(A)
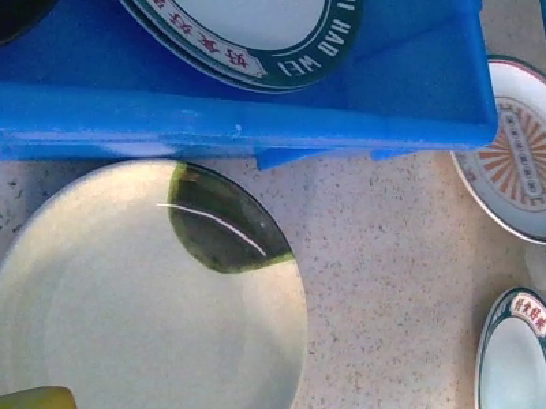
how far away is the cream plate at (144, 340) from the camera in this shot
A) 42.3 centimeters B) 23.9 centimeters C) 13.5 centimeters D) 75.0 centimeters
B
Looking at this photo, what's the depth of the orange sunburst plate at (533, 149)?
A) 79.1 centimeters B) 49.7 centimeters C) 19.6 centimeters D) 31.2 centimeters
B
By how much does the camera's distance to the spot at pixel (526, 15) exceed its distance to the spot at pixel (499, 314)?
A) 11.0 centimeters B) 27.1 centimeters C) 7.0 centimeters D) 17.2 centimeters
D
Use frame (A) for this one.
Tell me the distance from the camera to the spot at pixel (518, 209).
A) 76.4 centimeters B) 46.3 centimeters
B
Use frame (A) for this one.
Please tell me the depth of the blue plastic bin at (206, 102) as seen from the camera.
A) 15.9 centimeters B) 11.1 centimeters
A
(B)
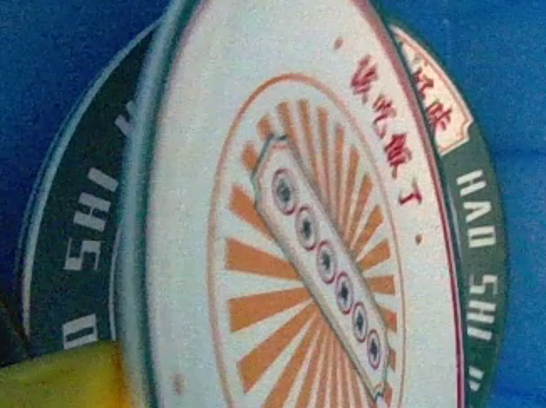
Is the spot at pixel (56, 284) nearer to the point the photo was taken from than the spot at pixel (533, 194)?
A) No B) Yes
B
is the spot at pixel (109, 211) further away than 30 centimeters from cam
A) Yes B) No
B
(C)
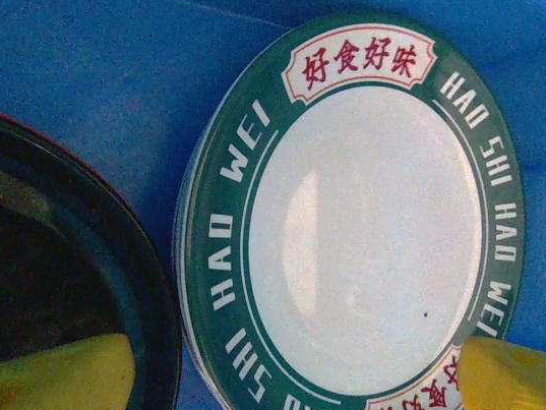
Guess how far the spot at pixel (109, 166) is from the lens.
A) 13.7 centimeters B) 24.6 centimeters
A
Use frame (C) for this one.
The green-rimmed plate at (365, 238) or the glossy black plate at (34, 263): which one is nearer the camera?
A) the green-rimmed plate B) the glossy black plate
B
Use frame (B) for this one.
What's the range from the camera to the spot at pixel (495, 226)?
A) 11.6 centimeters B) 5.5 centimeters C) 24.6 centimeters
C
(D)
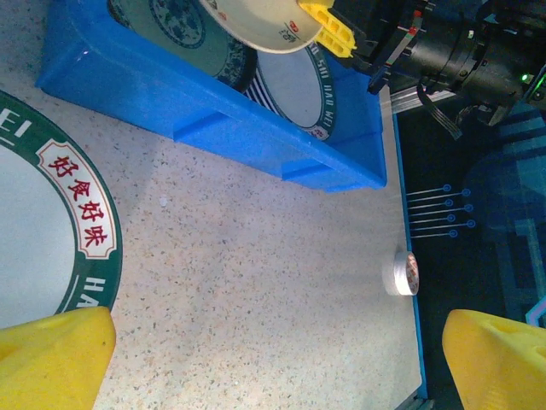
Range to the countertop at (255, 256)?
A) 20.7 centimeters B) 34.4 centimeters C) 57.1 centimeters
B
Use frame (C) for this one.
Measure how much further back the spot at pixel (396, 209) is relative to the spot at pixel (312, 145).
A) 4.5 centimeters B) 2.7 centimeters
B
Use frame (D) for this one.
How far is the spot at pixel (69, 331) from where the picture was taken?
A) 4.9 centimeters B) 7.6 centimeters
B
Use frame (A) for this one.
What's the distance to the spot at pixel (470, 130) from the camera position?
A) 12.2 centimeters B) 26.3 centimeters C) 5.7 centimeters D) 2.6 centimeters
B
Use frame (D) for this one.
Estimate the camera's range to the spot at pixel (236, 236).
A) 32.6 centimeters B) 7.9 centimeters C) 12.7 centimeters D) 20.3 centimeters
A
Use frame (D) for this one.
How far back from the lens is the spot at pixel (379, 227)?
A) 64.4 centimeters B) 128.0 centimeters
A
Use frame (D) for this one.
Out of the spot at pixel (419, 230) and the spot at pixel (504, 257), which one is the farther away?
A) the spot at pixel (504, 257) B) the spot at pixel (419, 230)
B
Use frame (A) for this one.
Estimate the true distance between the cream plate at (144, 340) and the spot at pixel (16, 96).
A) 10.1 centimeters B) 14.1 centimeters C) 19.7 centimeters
B
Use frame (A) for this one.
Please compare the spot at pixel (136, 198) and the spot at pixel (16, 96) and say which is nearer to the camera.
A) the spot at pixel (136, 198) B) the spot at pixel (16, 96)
B
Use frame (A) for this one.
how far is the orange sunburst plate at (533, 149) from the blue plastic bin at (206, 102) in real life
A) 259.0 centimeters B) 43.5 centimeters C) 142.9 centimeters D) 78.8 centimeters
B
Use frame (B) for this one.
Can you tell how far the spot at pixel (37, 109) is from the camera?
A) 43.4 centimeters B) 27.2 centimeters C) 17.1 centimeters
C
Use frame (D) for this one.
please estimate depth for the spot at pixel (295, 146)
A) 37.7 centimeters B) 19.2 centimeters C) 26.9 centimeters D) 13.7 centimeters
C
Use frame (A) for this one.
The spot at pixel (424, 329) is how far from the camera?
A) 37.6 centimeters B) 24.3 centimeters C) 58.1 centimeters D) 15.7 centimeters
A
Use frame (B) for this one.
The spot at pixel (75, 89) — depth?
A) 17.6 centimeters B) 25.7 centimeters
A
